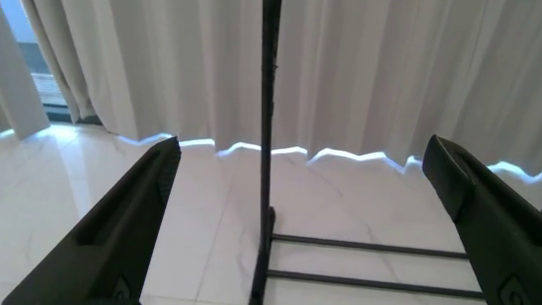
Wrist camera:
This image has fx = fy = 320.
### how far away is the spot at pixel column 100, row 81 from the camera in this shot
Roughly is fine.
Around 1.4 m.

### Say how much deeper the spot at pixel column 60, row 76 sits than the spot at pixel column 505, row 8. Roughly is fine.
Around 0.3 m.

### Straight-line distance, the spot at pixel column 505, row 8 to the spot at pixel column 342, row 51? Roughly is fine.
Around 0.6 m.

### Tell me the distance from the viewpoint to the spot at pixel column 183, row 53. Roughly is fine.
Around 1.3 m.

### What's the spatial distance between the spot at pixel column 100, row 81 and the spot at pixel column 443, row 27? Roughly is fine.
Around 1.4 m.

